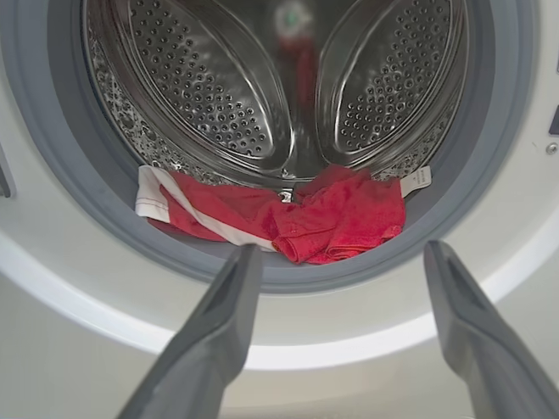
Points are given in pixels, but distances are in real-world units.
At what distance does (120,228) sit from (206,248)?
0.066 m

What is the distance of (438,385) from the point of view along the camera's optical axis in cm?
41.5

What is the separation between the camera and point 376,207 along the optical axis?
1.071ft

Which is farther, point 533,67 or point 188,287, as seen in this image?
point 188,287

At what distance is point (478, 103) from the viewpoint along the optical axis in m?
0.269

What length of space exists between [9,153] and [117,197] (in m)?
0.074

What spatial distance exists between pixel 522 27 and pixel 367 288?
0.229 meters

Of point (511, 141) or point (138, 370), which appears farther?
point (138, 370)

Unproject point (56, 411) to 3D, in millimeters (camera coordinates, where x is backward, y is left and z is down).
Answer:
(-430, 218, 200)

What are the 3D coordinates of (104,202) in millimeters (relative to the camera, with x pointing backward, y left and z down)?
(-324, 128, -5)

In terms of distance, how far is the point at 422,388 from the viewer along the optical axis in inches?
16.52

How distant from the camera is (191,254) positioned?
0.349m

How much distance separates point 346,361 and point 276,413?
11.7 cm

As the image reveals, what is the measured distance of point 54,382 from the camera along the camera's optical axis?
407 mm

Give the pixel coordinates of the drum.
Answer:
[199,71]

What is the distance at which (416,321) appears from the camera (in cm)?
36.1

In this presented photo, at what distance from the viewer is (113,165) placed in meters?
0.326
